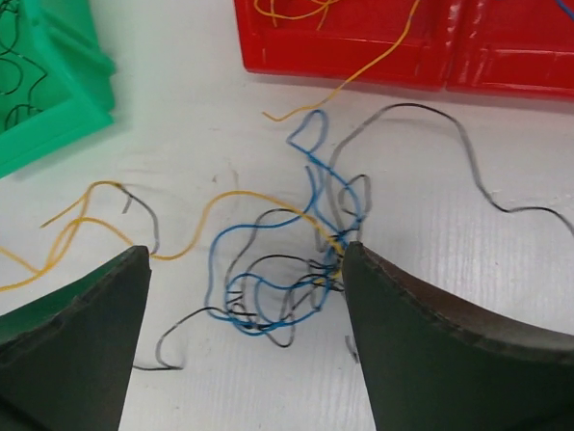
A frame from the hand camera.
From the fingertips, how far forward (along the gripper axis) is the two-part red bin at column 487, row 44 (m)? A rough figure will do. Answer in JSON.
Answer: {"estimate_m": 0.11}
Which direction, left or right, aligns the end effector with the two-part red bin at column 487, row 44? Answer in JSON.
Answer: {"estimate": "right"}
